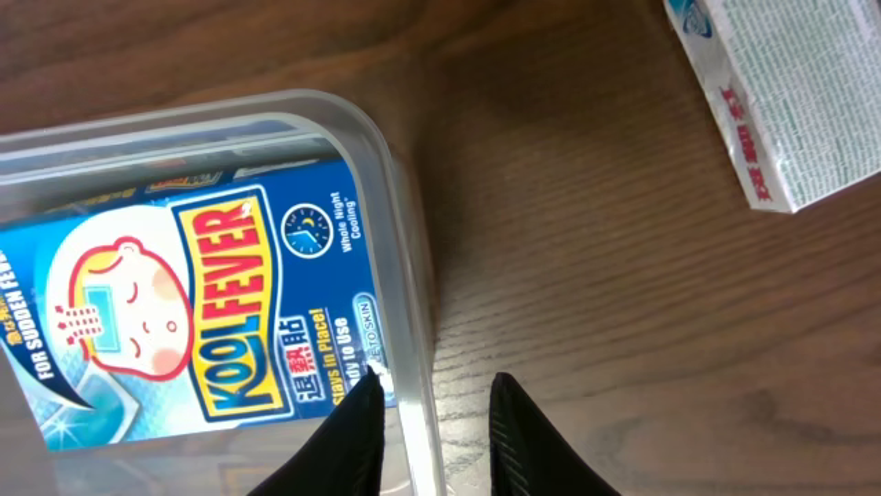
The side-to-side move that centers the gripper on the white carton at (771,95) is 11.3 centimetres right.
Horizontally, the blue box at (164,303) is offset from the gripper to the left.
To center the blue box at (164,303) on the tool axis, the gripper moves 11.2 centimetres left and 2.6 centimetres down.
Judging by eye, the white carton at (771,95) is 15.0 centimetres from the camera.
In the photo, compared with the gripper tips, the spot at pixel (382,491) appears lower.
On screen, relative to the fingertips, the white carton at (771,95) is higher.
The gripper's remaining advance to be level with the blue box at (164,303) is 8.3 centimetres.
